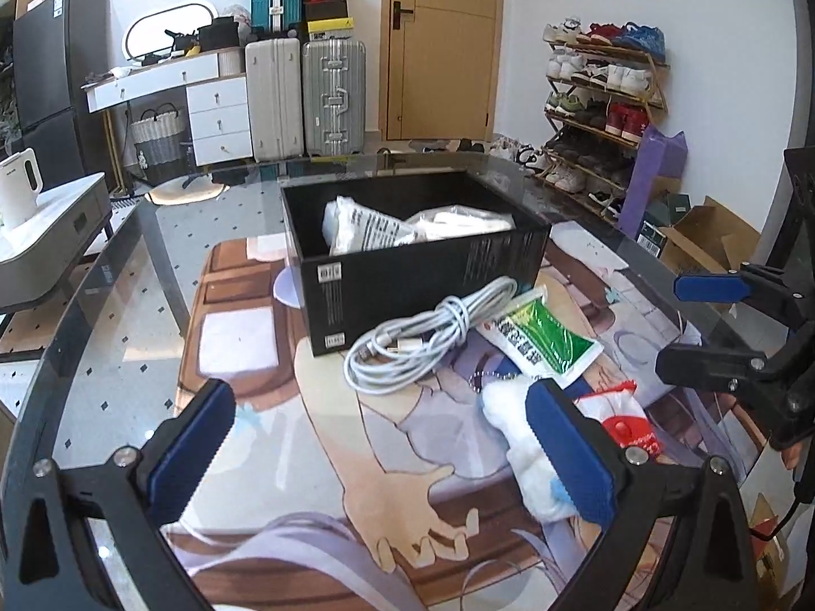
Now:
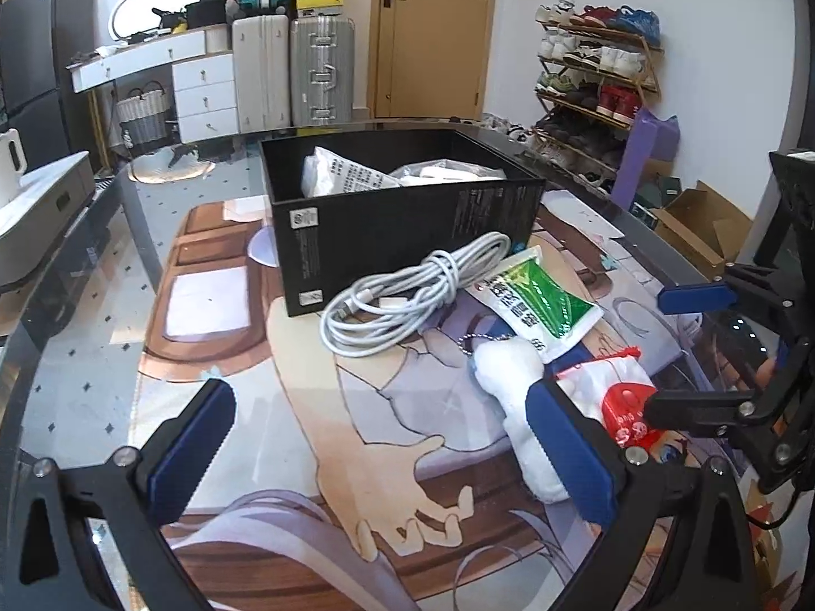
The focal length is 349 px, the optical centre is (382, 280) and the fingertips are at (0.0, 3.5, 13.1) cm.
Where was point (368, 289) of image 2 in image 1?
[387, 333]
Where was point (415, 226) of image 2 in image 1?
[429, 274]
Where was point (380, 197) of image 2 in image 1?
[397, 252]
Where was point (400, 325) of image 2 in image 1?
[416, 367]
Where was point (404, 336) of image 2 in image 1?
[419, 376]
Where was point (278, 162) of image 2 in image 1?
[300, 209]
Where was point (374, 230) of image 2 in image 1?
[393, 281]
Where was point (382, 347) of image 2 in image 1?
[400, 386]
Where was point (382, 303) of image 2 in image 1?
[400, 345]
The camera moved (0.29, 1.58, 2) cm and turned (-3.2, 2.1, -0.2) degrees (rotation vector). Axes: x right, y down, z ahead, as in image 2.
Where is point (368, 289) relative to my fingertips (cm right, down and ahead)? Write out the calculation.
Same point in image 1: (387, 333)
Lens distortion: small
Corrected for the turn = (387, 333) rotated by (3.2, -2.1, 0.2) degrees = (374, 313)
Shift in y = 313 - 289 = 24 px
Pixels from centre = 313 - 280 = 33 px
Depth = (focal length * move down - pixels from centre * move ahead) / shift = (349 * 1.58 - 33 * 2) / 24 = (551.42 - 66) / 24 = 485.42 / 24 = 20.2 cm
Right of the camera = (x - centre x) * depth / focal length = (368 - 382) * 20.2 / 349 = -0.8 cm
Down from the camera = (y - centre y) * depth / focal length = (289 - 280) * 20.2 / 349 = 0.5 cm
From the fingertips = (right, down, depth) - fingertips = (-0.8, 0.5, 20.2) - (0.0, 3.5, 13.1) = (-0.8, -3.0, 7.1) cm
Between the fingers? no
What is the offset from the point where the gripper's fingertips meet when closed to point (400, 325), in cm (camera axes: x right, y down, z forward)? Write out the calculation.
Same point in image 1: (416, 367)
Lens distortion: too large to triangulate
Depth by eye ≈ 18.5 cm
Right of the camera = (x - centre x) * depth / focal length = (400 - 382) * 18.5 / 349 = 1.0 cm
Down from the camera = (y - centre y) * depth / focal length = (325 - 280) * 18.5 / 349 = 2.4 cm
From the fingertips = (right, down, depth) - fingertips = (1.0, 2.4, 18.5) - (0.0, 3.5, 13.1) = (1.0, -1.1, 5.4) cm
Between the fingers? no
